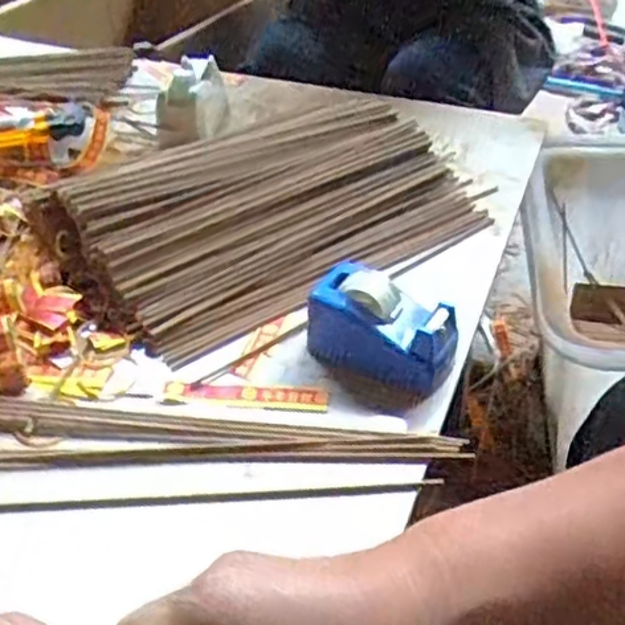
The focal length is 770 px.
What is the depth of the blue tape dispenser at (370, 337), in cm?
53.0
